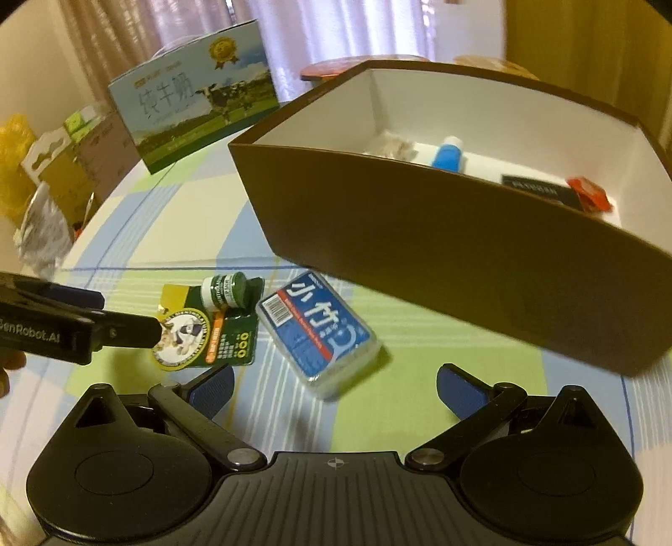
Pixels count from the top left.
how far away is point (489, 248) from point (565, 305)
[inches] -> 2.4 inches
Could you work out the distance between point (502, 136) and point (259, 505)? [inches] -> 15.0 inches
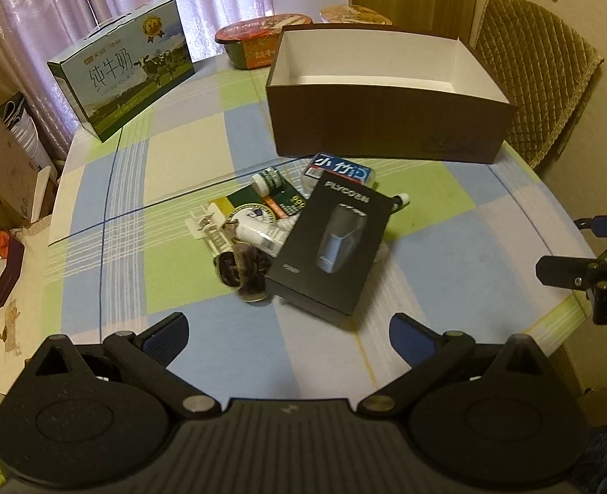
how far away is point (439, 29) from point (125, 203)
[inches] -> 39.4 inches
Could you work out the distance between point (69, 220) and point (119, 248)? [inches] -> 5.6 inches
